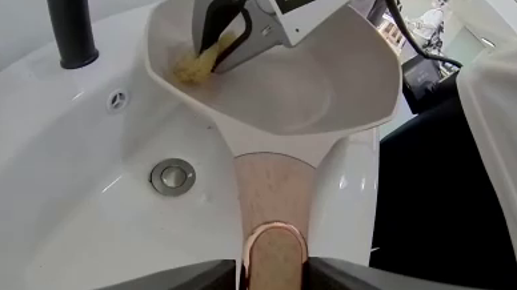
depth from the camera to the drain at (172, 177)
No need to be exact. About 10 in from the camera.
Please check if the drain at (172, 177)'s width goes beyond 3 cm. Yes
